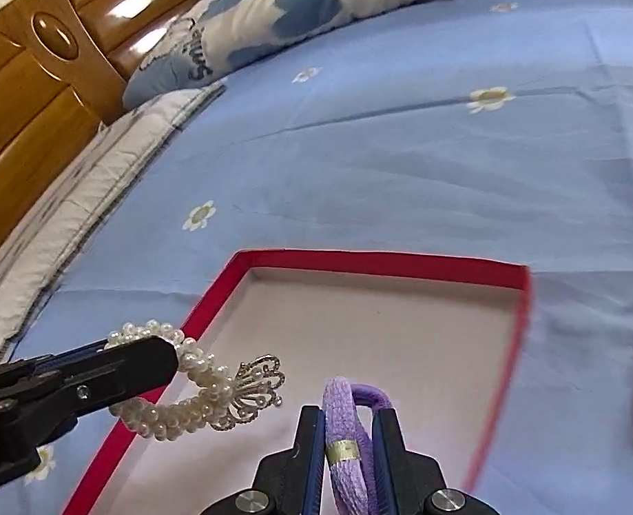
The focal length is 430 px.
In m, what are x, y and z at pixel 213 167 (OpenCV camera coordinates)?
(-0.133, -0.118, 0.531)

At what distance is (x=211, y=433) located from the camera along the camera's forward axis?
0.233m

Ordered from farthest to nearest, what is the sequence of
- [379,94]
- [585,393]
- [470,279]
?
[379,94]
[470,279]
[585,393]

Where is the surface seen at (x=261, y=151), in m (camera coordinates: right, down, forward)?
(-0.065, -0.126, 0.489)

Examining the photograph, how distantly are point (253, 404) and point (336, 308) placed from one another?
0.357 ft

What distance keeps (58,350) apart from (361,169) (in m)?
0.386

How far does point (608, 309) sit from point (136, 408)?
0.223 m

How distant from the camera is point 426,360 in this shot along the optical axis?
20.5cm

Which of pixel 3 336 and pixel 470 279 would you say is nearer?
pixel 470 279

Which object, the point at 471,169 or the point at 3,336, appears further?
the point at 3,336

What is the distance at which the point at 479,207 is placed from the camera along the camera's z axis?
0.266 m

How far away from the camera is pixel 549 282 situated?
0.665 ft

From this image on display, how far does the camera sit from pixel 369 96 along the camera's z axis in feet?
1.509

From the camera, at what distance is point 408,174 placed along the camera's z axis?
32.6 cm

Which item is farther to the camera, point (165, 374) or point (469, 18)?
point (469, 18)

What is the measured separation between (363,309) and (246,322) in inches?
3.49

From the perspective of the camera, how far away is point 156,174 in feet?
2.100

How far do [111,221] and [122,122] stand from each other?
1.183 ft

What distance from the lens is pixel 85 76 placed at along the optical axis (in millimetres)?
956

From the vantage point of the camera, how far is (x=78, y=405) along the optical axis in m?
0.107

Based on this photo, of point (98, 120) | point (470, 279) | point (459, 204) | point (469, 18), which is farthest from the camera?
point (98, 120)

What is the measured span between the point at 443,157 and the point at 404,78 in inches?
7.47

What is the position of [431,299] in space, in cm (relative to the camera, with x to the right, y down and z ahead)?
(6.4, 2.3, 23.1)
